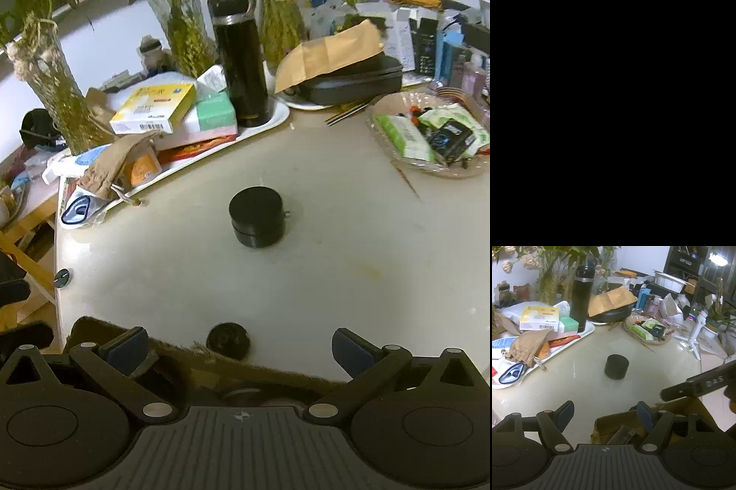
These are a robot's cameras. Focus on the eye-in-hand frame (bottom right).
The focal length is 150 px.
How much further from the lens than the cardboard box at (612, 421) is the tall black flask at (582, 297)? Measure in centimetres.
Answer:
about 21.1 cm
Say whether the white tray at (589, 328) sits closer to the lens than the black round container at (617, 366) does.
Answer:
no
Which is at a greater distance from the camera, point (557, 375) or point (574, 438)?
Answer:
point (557, 375)
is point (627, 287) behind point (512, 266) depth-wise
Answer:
yes
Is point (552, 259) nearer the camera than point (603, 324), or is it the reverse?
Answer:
point (552, 259)
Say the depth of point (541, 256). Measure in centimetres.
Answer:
about 33.8 cm
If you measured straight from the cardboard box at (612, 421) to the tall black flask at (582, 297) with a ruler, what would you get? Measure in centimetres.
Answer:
about 39.0 cm
